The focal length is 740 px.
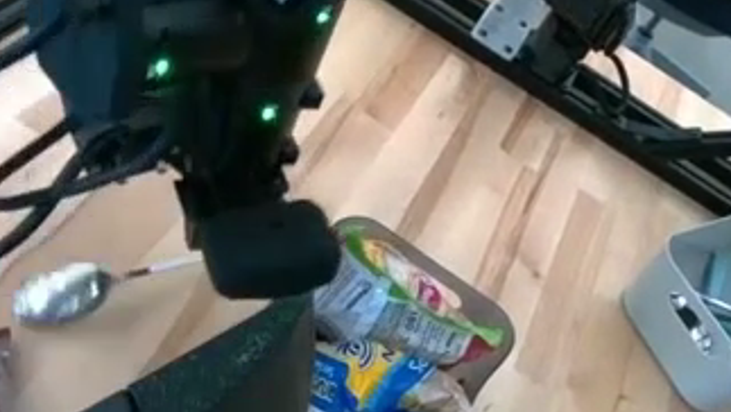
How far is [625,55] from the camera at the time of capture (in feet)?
2.72

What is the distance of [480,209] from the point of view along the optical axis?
628 mm

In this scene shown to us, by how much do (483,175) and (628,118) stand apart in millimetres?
211

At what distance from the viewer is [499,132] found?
692mm

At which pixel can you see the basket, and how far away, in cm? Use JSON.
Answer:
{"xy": [376, 395], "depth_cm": 38.0}

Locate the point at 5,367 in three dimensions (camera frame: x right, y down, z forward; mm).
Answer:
(-200, 91, 440)

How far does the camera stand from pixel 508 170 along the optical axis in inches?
26.24

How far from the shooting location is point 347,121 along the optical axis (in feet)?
2.09

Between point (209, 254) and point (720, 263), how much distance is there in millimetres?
513

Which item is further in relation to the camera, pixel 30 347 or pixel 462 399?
pixel 30 347

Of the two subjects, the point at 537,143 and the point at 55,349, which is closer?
the point at 55,349

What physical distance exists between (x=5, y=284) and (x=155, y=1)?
26.7cm

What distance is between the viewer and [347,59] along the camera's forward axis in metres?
0.68

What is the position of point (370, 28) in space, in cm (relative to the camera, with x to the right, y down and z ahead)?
(0.6, -17.2, 71.5)

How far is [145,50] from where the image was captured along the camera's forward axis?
27.2cm

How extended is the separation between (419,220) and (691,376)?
25.3 centimetres

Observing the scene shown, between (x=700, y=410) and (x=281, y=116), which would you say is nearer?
(x=281, y=116)

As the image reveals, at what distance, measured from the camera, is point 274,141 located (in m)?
0.38
